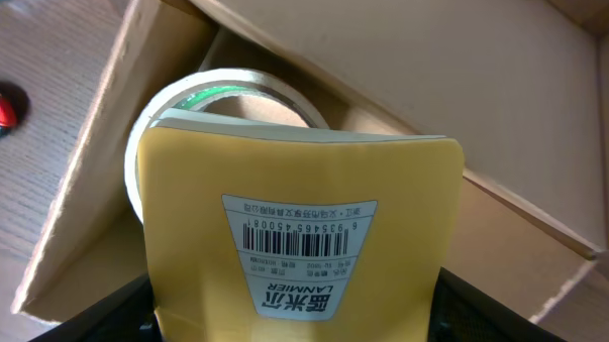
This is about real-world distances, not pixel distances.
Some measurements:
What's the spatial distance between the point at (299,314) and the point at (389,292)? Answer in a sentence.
The actual distance between the point at (299,314) and the point at (389,292) is close to 2.2cm.
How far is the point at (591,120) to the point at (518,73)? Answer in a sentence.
Going straight from the point at (591,120) to the point at (518,73) covers 4.7cm.
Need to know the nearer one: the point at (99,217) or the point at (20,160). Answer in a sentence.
Between the point at (99,217) and the point at (20,160), the one closer to the camera is the point at (99,217).
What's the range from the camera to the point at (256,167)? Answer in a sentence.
The point at (256,167) lies at roughly 6.5cm from the camera.
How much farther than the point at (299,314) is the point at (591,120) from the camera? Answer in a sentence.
Taking the point at (299,314) as the reference, the point at (591,120) is farther away by 8.1cm.
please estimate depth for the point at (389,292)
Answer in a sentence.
The estimated depth of the point at (389,292) from the camera is 7.8cm.
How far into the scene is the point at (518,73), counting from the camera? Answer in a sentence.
The scene depth at the point at (518,73) is 14.6cm.
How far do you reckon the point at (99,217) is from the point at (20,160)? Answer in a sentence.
The point at (20,160) lies at a distance from the point at (99,217) of about 9.8cm.
